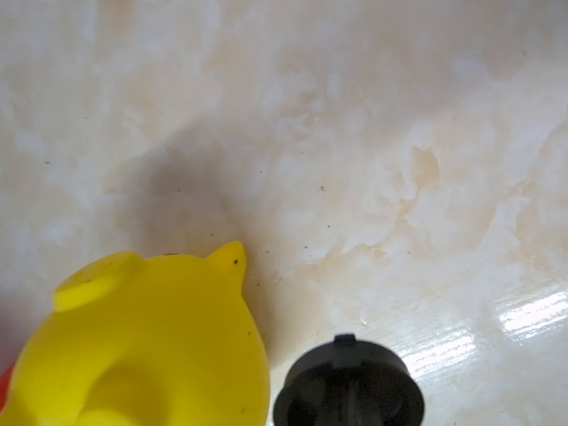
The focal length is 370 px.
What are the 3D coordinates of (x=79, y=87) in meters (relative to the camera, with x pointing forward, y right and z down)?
(0.263, -0.128, -0.076)

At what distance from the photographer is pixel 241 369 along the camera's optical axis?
176mm

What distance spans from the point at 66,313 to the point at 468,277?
0.629ft

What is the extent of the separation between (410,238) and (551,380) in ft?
0.344

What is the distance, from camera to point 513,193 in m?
0.179

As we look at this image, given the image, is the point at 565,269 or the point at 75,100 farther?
the point at 75,100

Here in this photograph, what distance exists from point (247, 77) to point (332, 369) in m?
0.173

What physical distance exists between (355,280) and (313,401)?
4.91 inches

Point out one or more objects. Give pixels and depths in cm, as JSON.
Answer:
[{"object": "small black round plug", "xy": [347, 353], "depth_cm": 9.1}]

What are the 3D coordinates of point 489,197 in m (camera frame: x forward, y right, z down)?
(0.184, 0.110, -0.008)

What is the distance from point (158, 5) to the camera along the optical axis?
0.770 ft

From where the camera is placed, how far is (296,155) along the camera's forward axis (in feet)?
0.718

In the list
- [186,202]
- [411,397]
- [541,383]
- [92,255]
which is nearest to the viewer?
[411,397]

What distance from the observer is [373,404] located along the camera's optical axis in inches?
3.31

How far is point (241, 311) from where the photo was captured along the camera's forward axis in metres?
0.194

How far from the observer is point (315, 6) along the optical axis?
20.2 centimetres

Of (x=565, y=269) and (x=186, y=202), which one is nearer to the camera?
(x=565, y=269)

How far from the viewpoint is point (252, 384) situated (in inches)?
7.00
